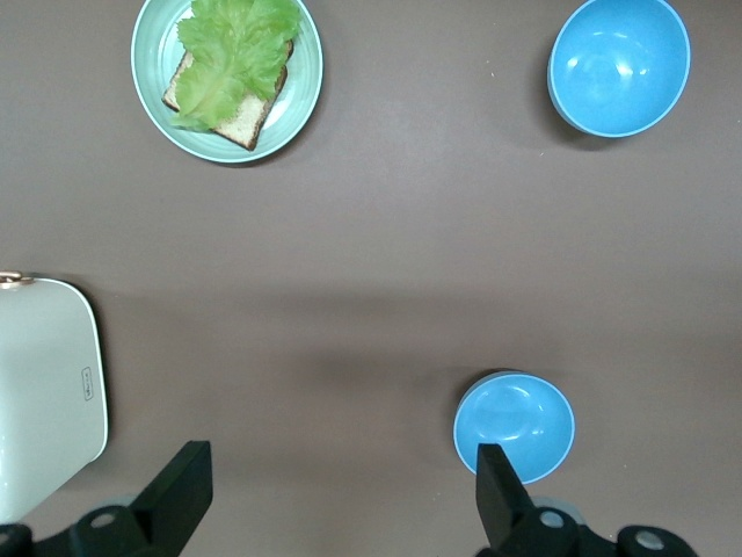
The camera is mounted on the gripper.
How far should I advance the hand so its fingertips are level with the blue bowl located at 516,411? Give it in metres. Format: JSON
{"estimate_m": 0.367}
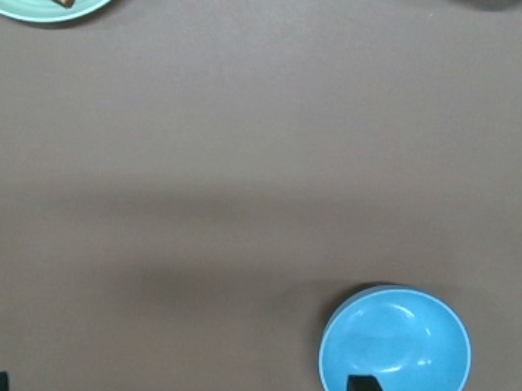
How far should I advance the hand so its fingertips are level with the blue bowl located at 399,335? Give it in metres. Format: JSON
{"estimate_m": 0.372}
